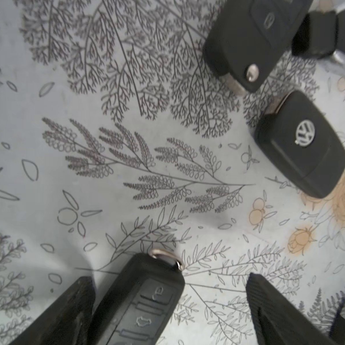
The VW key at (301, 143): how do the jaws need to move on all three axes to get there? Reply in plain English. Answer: Seen from the gripper's frame, the fingertips reach the VW key at (301, 143) by moving 6.9 centimetres right, 5.6 centimetres up and 3.4 centimetres forward.
